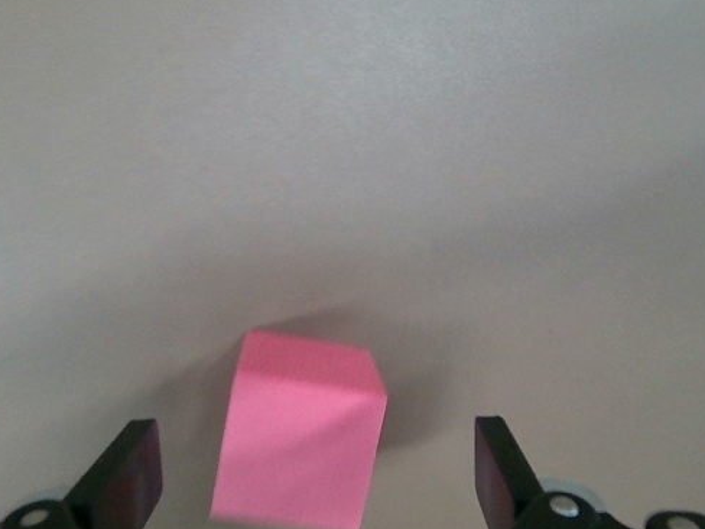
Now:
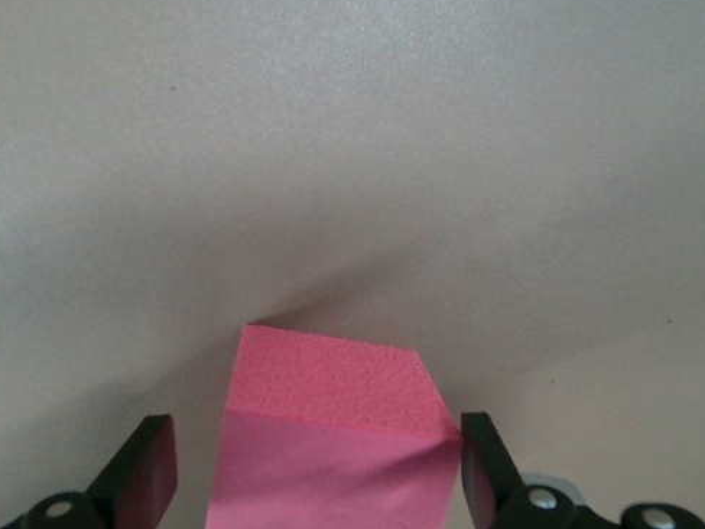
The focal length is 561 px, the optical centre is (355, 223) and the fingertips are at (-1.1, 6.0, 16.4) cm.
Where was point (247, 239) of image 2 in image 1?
[256, 271]
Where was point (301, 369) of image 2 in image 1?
[284, 357]
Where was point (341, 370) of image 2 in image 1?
[312, 358]
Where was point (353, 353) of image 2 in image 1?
[323, 349]
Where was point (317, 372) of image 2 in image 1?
[295, 359]
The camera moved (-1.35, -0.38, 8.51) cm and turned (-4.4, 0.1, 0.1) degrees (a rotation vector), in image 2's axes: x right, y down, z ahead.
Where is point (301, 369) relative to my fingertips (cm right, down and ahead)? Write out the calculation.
In image 1: (284, 357)
Lens distortion: small
With the camera's turn undone = (284, 357) rotated by (4.4, -0.1, -0.1) degrees = (284, 312)
Shift in y = 312 − 369 = -57 px
Pixels from centre = 312 − 223 = 89 px
Depth = (focal length × move down − pixels from centre × move ahead) ÷ shift = (561 × (-0.38) − 89 × 8.51) ÷ (-57) = (-213.18 − 757.39) ÷ (-57) = -970.57 ÷ (-57) = 17.0 cm
Right of the camera = (x − centre x) × depth ÷ focal length = (301 − 355) × 17.0 ÷ 561 = -1.6 cm
Down from the camera = (y − centre y) × depth ÷ focal length = (369 − 223) × 17.0 ÷ 561 = 4.4 cm
From the fingertips = (right, down, depth) − fingertips = (-1.6, 4.4, 17.0) − (-1.1, 6.0, 16.4) = (-0.5, -1.6, 0.6) cm
Would the fingertips close on that exact spot? maybe
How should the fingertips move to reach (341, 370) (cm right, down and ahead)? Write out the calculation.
In image 1: (312, 358)
Lens distortion: small
With the camera's turn undone = (312, 358) rotated by (4.4, -0.1, -0.1) degrees = (312, 313)
Shift in y = 313 − 370 = -57 px
Pixels from centre = 313 − 223 = 90 px
Depth = (focal length × move down − pixels from centre × move ahead) ÷ shift = (561 × (-0.38) − 90 × 8.51) ÷ (-57) = (-213.18 − 765.9) ÷ (-57) = -979.08 ÷ (-57) = 17.2 cm
Right of the camera = (x − centre x) × depth ÷ focal length = (341 − 355) × 17.2 ÷ 561 = -0.4 cm
Down from the camera = (y − centre y) × depth ÷ focal length = (370 − 223) × 17.2 ÷ 561 = 4.5 cm
From the fingertips = (right, down, depth) − fingertips = (-0.4, 4.5, 17.2) − (-1.1, 6.0, 16.4) = (0.7, -1.5, 0.8) cm
Would the fingertips close on that exact spot? maybe
